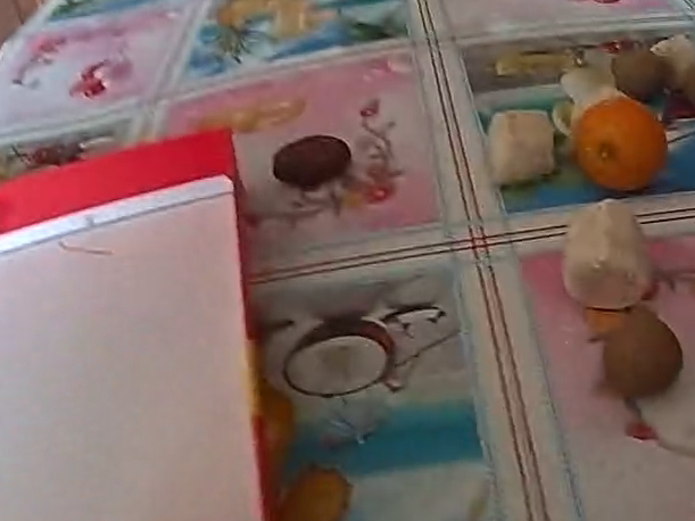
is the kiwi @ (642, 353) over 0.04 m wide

no

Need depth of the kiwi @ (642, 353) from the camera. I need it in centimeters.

17.3 cm

